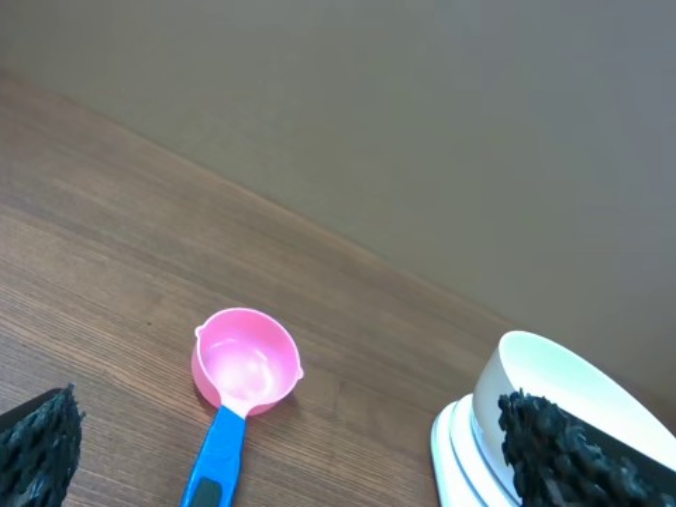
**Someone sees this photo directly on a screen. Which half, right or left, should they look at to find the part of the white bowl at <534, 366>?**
right

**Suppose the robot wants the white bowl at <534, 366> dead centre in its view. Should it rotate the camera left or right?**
right

